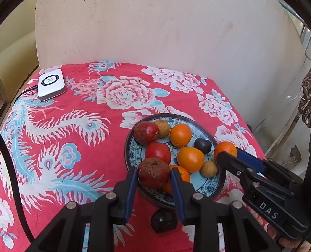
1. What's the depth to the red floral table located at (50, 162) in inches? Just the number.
4.8
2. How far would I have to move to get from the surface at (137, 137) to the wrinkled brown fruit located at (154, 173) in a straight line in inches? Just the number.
2.5
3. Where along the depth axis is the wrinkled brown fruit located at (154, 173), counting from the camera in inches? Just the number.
4.1
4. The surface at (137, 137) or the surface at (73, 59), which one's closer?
surface at (137, 137)
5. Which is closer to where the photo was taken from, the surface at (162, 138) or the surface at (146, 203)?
surface at (146, 203)
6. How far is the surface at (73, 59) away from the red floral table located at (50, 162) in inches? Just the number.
10.7
